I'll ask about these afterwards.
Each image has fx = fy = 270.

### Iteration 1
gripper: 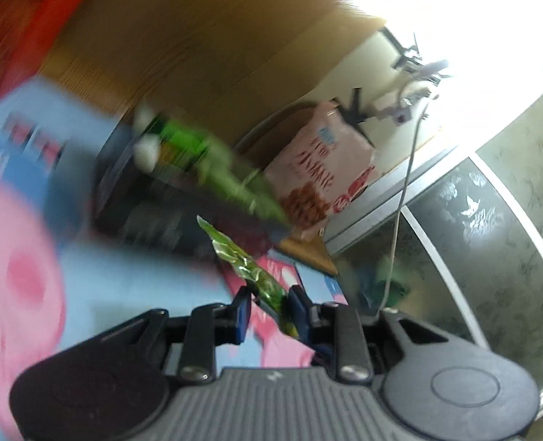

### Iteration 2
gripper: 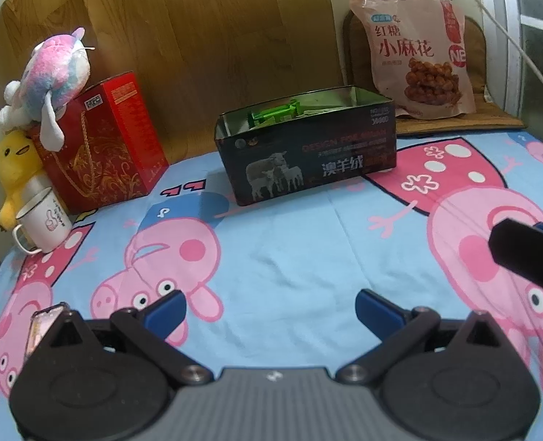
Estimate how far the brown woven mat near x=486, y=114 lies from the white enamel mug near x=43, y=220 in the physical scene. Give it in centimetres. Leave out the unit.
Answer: 81.9
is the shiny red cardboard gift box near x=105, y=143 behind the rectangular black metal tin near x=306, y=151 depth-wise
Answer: yes
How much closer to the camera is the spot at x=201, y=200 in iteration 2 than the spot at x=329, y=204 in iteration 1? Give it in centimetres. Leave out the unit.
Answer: 17.6
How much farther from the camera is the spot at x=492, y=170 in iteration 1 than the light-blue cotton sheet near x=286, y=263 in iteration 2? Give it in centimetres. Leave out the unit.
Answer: 33.0
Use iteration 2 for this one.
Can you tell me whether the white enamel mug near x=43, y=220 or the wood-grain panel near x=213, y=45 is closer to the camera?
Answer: white enamel mug
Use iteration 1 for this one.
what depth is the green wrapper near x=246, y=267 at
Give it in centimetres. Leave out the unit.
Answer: 15.7
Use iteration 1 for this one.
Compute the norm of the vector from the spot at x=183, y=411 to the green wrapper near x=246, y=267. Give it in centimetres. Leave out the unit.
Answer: 11.3
